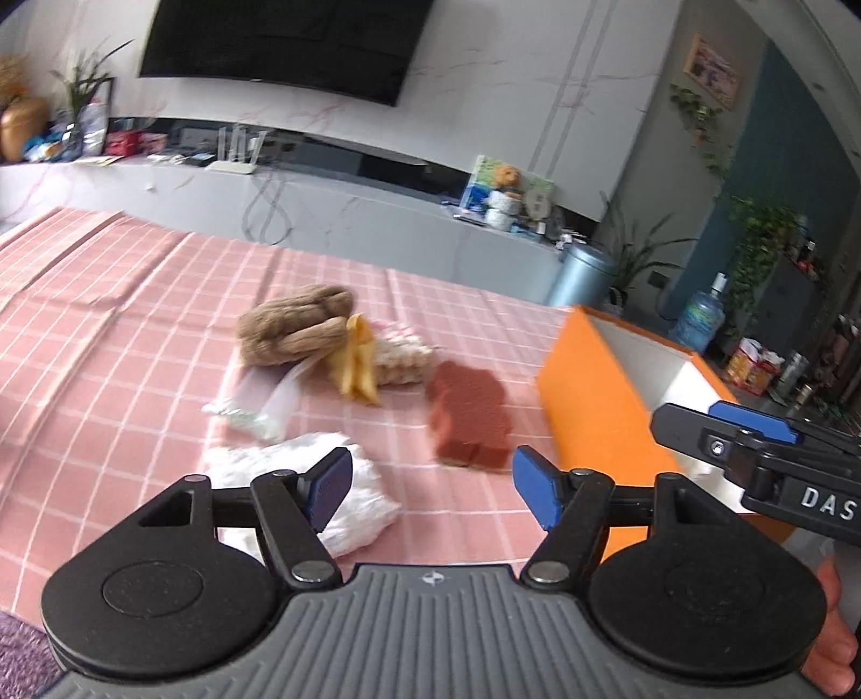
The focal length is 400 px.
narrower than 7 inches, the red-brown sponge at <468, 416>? yes
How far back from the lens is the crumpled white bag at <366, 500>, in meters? 0.253 meters
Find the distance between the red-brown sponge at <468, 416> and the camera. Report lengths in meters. 0.342 meters
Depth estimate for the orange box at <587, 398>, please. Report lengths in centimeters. 36.5 centimeters
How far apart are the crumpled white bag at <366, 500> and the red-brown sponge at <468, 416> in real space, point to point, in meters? 0.125 meters
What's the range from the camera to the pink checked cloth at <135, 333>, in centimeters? 32.7 centimeters
